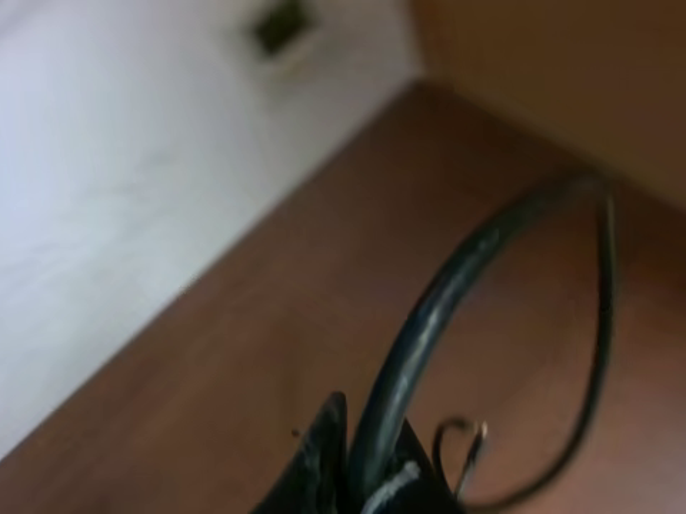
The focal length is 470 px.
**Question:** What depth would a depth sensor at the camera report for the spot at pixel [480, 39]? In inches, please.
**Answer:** The distance between the lens and the spot at pixel [480, 39] is 22.9in.

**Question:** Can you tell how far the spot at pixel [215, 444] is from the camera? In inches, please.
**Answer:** Looking through the camera, the spot at pixel [215, 444] is about 21.9in away.

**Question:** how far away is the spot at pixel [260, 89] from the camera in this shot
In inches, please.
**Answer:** Seen from the camera, the spot at pixel [260, 89] lies at a depth of 22.3in.

